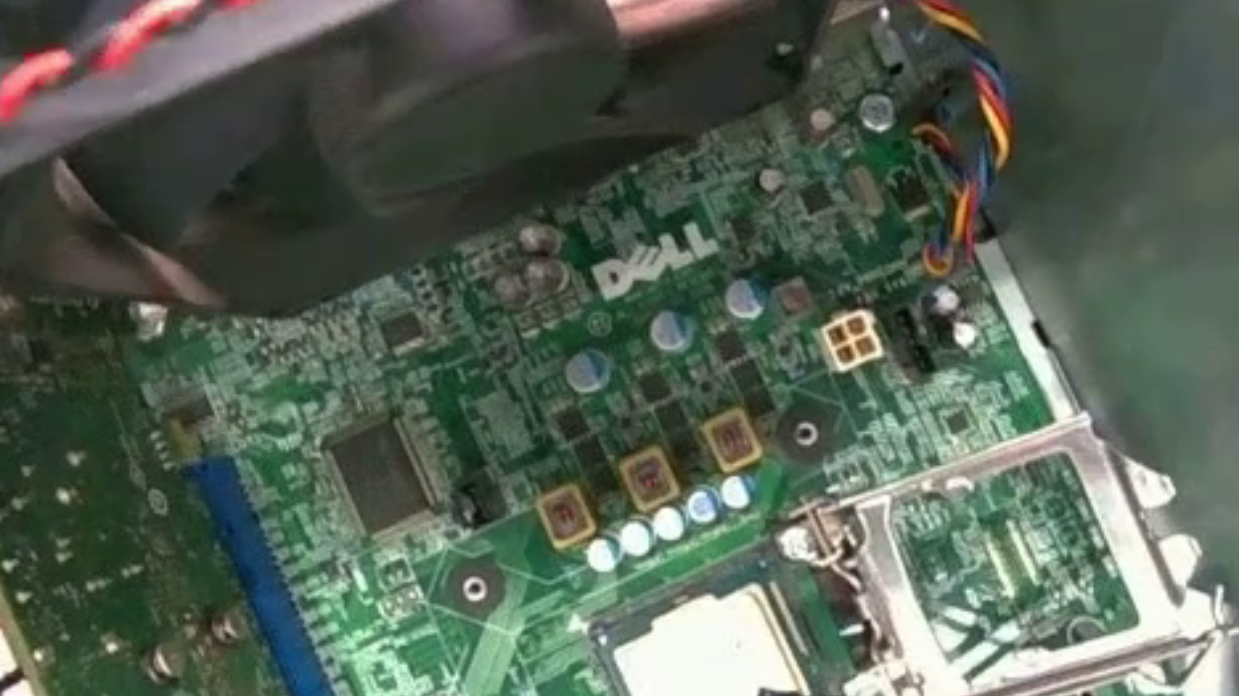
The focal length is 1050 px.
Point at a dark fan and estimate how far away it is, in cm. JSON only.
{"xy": [570, 22], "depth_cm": 11.5}
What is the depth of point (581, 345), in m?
0.221
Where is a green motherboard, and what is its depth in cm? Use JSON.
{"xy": [517, 464], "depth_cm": 21.8}
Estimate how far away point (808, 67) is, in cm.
16.0
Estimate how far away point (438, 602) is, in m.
0.215
